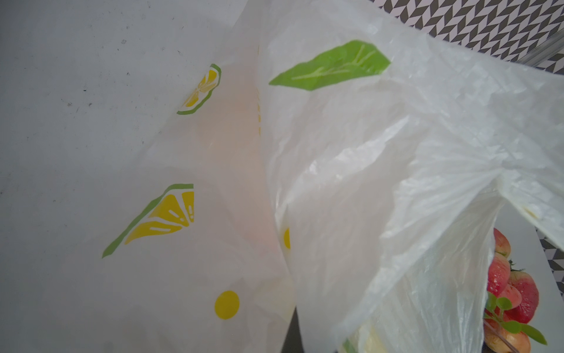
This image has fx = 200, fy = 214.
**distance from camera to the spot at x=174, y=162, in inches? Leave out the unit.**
8.7

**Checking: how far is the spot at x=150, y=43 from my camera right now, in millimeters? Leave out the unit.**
255

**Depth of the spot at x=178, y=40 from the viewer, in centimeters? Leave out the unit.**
27.4

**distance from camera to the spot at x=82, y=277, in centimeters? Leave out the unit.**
16.2

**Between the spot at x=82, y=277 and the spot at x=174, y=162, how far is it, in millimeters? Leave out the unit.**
118

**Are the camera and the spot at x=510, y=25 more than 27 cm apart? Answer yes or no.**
Yes

